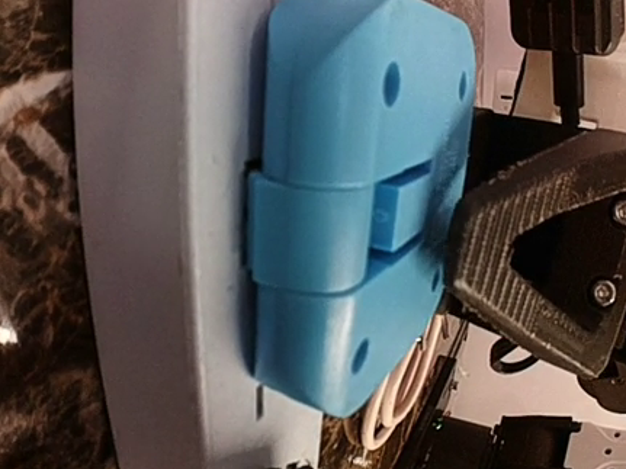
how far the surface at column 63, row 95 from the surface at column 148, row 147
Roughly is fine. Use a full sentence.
The direct distance between the surface at column 63, row 95 and the surface at column 148, row 147 works out to 22 mm.
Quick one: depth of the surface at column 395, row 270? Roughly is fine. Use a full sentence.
Measured from the camera, the surface at column 395, row 270 is 77 mm away.
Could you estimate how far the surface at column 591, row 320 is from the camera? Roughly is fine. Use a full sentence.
The camera sees the surface at column 591, row 320 at a depth of 114 mm.
